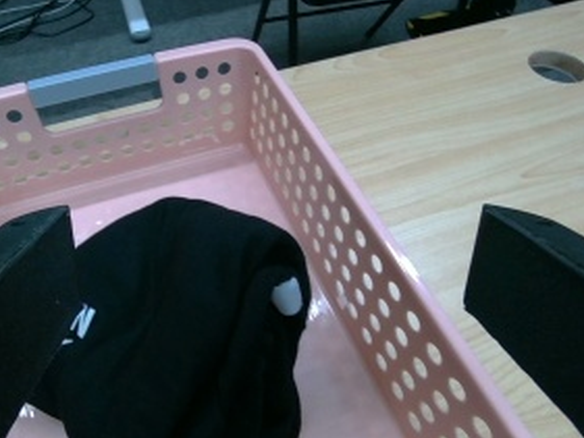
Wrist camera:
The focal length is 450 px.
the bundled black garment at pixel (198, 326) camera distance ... 0.16 m.
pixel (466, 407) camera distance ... 0.18 m.
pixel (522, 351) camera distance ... 0.09 m.
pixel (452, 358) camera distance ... 0.18 m.
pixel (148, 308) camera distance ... 0.21 m.
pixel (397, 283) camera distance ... 0.20 m.
